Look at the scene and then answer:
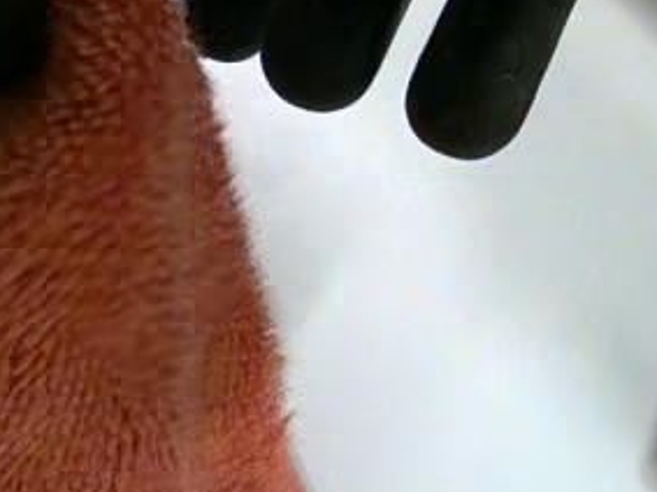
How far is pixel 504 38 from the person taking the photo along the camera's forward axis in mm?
116

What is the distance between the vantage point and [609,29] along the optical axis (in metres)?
0.597

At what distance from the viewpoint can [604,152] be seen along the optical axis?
0.463 m

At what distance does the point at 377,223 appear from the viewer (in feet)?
1.023

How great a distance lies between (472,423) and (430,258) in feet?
0.194

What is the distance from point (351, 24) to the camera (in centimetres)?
12.3

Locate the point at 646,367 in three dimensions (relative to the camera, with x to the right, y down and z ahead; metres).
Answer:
(0.115, 0.043, 0.364)

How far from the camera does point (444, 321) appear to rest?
304 mm

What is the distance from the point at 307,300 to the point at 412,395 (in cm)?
4.0

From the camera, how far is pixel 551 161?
1.379 feet

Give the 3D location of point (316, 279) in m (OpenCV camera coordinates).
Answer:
(-0.004, 0.009, 0.276)

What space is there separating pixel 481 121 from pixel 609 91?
43.2 cm

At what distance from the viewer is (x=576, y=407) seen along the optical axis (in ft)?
1.054

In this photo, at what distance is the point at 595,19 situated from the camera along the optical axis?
1.935 feet

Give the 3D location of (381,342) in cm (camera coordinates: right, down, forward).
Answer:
(1.5, 2.8, 27.9)

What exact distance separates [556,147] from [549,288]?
0.101 meters
